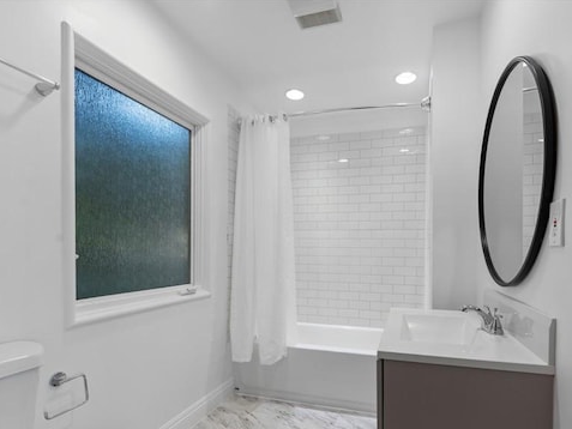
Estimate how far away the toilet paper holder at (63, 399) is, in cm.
128.6
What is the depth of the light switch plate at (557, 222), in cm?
93.6
